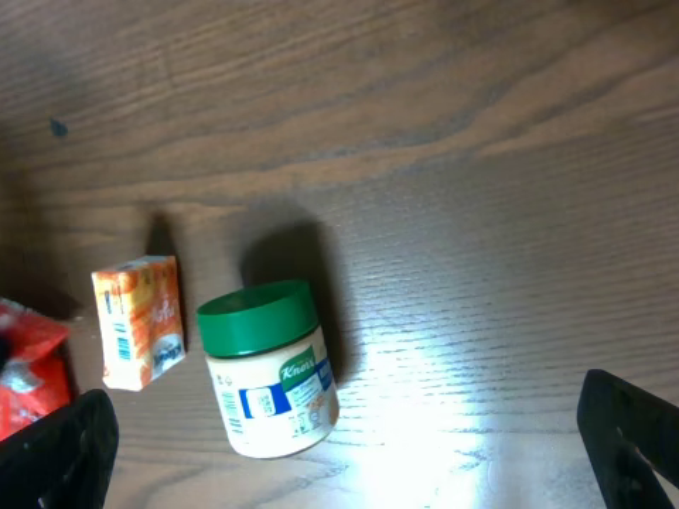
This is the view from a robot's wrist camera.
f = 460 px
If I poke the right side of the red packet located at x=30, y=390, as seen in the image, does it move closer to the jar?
no

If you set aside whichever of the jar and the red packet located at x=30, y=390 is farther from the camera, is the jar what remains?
yes

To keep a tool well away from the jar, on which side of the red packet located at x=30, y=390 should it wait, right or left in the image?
left

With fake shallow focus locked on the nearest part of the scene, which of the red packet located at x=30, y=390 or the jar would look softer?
the red packet

